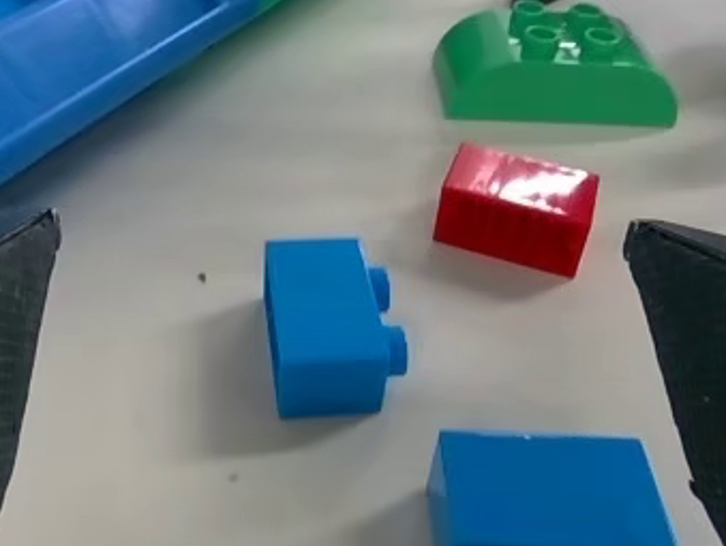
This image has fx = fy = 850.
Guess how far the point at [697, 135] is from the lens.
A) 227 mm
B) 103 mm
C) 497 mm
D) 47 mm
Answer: A
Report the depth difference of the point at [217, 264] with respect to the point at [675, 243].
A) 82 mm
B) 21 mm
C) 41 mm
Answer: A
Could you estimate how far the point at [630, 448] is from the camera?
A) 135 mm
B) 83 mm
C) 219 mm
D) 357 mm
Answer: A
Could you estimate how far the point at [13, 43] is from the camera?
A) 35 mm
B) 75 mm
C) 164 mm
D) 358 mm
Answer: C
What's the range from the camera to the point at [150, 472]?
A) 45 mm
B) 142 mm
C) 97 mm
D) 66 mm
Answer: B
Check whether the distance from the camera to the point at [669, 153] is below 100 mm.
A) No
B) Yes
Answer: A
